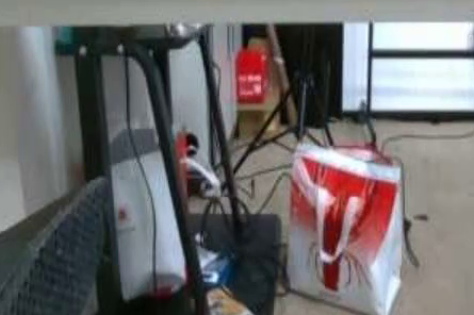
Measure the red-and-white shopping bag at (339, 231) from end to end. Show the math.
True size: about 30.1 cm
Opposite edges: (290, 229), (403, 234)
Size in the image = sqrt((403 - 290)^2 + (234 - 229)^2) = 113 px
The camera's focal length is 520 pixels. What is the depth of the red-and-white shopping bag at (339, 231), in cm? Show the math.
Distance from the camera = focal length * true size / size in the image = 520 * 30.1 / 113 = 138.5 cm
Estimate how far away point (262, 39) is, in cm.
280.3
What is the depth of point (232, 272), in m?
1.368
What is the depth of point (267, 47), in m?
2.839
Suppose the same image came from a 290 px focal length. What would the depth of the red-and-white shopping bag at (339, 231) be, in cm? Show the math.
Distance from the camera = focal length * true size / size in the image = 290 * 30.1 / 113 = 77.2 cm
